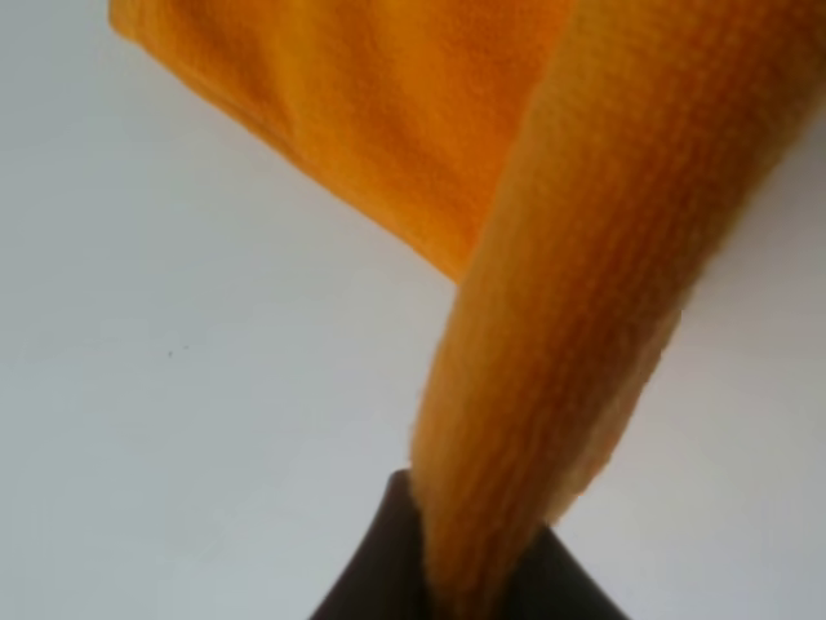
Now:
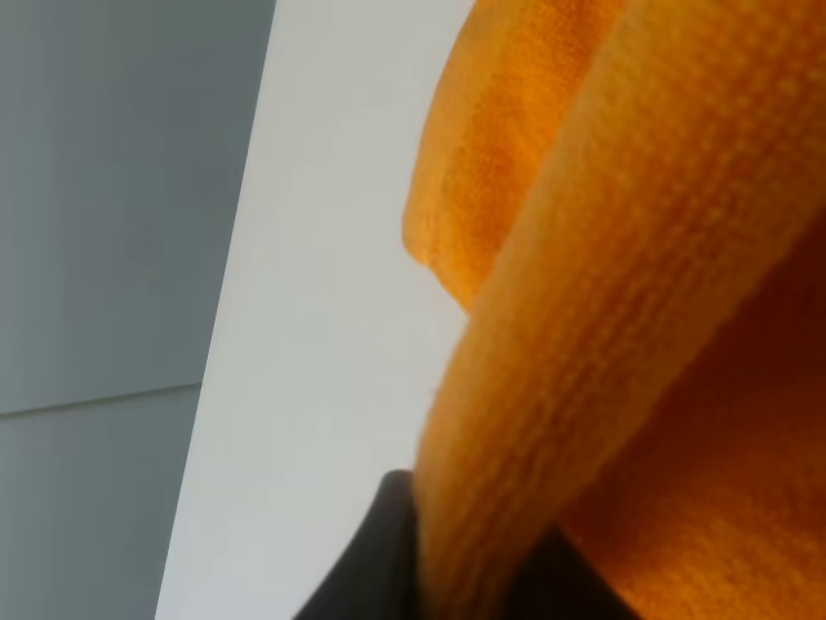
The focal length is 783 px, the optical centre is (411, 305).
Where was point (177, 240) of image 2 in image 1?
out of view
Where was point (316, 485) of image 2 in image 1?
[40, 212]
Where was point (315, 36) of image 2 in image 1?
out of view
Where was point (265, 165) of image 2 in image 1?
out of view
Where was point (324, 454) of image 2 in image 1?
[46, 182]
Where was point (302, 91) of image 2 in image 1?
out of view
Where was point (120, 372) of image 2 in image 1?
out of view
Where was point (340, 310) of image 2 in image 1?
[57, 50]
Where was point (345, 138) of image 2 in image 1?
out of view
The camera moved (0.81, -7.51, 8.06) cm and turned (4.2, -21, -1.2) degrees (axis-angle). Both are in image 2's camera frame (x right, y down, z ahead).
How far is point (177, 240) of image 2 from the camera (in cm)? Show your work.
Same point in image 1: out of view, so can't triangulate
Estimated depth ≈ 44.6 cm
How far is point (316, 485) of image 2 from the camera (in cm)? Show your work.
Same point in image 1: (40, 212)
Lens distortion: small
Corrected for the turn = (40, 212) rotated by (-4.2, 21, 1.2) degrees = (354, 272)
Parallax in y = 272 - 485 = -213 px
Pixels from centre = 272 - 305 = -33 px
Depth = (focal length * move down - pixels from centre * move ahead) / parallax = (783 * (-7.51) - (-33) * 8.06) / (-213) = (-5880.33 - (-265.98)) / (-213) = -5614.35 / (-213) = 26.4 cm
